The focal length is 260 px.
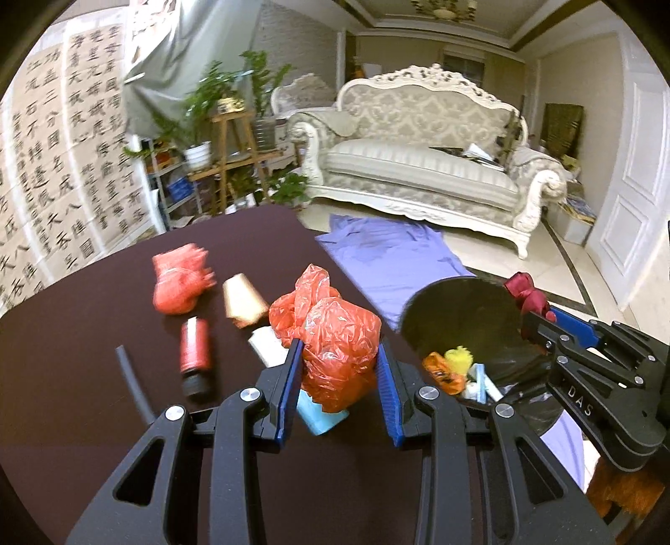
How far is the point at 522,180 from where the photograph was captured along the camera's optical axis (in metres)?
1.154

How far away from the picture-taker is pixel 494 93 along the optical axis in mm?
3226

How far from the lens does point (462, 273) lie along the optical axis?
4.050ft

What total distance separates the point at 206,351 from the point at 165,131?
134.4 cm

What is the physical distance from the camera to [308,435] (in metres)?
0.143

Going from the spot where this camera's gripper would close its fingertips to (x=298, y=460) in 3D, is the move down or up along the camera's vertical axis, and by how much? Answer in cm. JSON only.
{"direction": "down", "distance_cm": 7.5}

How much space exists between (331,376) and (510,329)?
398mm

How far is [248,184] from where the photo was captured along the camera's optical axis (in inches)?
54.99

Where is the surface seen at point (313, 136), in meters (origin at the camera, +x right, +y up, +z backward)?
(-0.163, 0.942, -1.452)

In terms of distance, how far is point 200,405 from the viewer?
0.151 meters

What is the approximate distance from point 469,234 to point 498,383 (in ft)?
4.662

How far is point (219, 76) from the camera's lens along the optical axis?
0.860 meters

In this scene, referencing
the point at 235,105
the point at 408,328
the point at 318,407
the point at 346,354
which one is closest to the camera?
the point at 346,354

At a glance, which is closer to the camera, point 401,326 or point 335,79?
point 401,326

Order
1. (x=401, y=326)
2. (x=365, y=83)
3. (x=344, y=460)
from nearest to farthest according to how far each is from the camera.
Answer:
(x=344, y=460), (x=401, y=326), (x=365, y=83)

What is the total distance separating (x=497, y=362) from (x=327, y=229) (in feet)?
4.324

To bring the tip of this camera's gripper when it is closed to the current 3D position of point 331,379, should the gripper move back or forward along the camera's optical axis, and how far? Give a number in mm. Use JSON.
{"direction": "back", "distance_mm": 28}

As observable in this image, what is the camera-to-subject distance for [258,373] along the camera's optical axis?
0.177 m

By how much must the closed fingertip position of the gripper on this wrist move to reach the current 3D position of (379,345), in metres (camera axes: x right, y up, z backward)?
(0.018, 0.007, 0.021)

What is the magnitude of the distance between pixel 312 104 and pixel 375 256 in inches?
105.60

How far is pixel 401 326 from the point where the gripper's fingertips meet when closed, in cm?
19.1

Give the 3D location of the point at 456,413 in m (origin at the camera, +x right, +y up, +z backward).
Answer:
(0.035, -0.039, -0.064)

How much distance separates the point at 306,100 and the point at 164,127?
2435 millimetres

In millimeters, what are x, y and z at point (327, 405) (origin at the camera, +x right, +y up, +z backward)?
(-6, -57, -109)

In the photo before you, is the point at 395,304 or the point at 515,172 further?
the point at 515,172

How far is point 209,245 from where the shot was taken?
1.025 feet

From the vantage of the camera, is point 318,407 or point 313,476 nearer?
point 313,476
